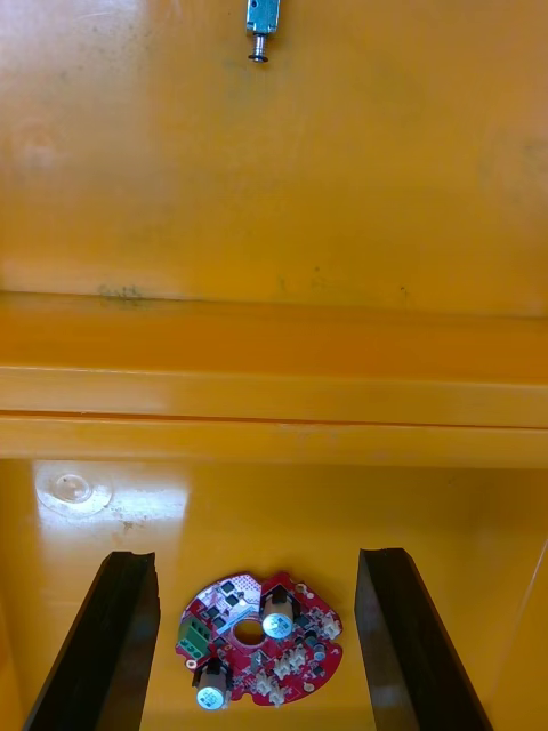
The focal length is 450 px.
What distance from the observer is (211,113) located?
0.164 meters

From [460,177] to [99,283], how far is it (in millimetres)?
151

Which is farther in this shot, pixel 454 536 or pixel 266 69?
pixel 454 536

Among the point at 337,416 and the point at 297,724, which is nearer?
the point at 337,416

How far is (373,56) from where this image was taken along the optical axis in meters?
0.160

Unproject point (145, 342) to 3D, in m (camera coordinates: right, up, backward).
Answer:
(-0.039, 0.004, -0.150)

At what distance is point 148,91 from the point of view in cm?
16.0

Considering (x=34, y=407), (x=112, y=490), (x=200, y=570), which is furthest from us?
(x=200, y=570)

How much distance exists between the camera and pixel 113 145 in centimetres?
16.6

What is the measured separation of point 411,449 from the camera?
0.468 feet

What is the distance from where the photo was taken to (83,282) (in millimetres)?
184

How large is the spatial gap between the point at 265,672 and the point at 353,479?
0.130 meters

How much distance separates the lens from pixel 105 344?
14.6cm

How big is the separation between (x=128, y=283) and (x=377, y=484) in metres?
0.153

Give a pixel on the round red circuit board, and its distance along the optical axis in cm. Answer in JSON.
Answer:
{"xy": [257, 656], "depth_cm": 25.0}

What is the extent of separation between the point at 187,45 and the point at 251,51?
0.022 meters

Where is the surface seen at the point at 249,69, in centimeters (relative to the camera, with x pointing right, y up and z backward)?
(-0.5, 10.2, -15.9)

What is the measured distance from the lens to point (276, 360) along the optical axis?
0.142 m
